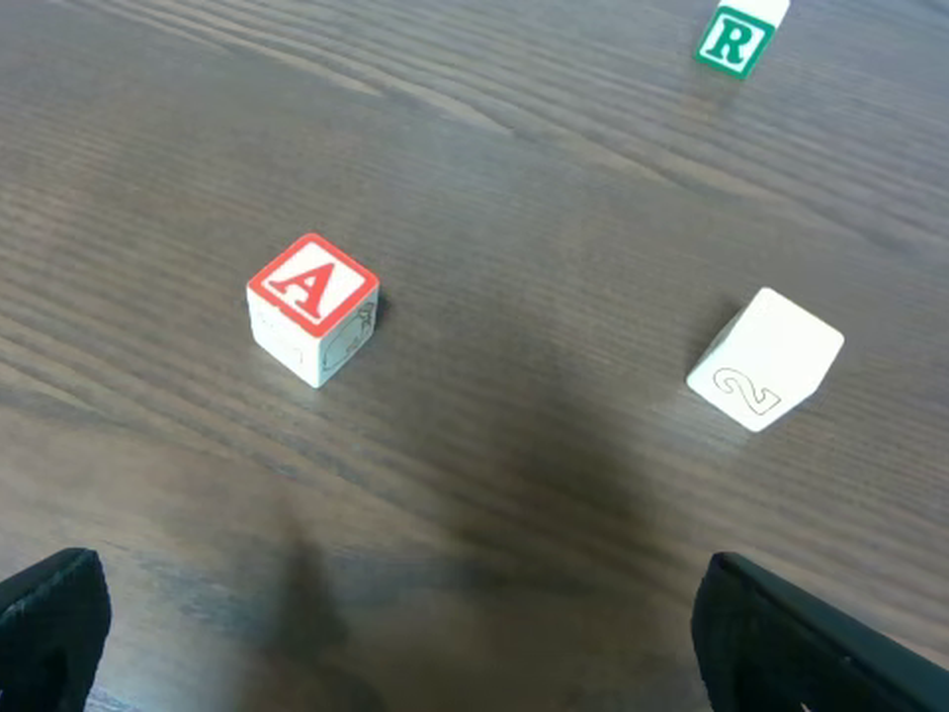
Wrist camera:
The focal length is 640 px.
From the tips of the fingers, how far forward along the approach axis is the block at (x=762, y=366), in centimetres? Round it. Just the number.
11

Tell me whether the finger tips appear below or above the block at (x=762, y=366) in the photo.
below

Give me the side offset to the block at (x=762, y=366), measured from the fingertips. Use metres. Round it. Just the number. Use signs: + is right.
0.12

